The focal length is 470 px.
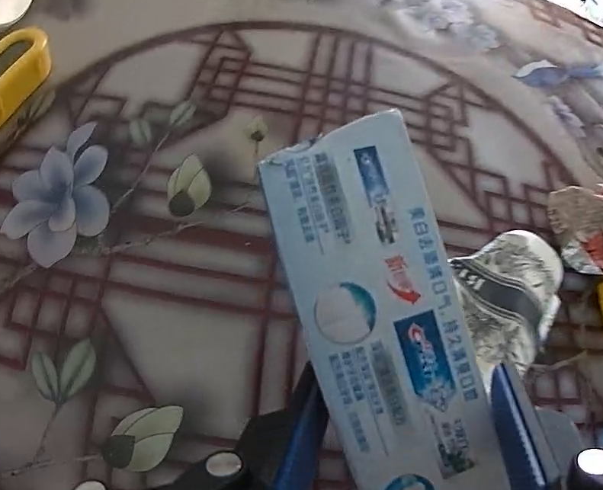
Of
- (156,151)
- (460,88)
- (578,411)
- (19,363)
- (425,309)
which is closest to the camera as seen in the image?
(425,309)

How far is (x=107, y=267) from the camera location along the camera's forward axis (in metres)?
0.231

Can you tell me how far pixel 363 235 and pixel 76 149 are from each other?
0.233 m

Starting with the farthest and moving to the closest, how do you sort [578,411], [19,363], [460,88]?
[460,88]
[578,411]
[19,363]

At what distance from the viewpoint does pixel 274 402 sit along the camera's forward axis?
21.0 cm

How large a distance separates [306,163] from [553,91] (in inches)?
15.41

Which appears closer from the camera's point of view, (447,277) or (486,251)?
(447,277)

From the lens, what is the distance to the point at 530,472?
72 mm

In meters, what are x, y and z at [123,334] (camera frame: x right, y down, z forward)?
(-0.089, 0.042, 0.215)

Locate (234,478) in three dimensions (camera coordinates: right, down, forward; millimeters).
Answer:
(-14, 42, 78)

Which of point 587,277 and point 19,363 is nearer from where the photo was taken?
point 19,363

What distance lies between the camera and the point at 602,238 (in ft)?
0.773

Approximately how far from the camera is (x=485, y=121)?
33.7 cm

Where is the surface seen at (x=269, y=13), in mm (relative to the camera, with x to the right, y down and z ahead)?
(-36, -195, 365)

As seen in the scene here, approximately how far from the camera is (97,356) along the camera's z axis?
0.681ft

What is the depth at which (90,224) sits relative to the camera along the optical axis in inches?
9.52

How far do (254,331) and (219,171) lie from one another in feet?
0.327

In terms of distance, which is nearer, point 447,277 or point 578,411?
point 447,277

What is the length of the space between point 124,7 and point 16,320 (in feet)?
0.897

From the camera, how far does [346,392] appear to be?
0.333ft

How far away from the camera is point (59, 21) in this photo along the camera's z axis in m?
0.329

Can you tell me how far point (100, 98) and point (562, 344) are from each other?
338 millimetres

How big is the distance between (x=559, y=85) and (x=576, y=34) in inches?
6.40
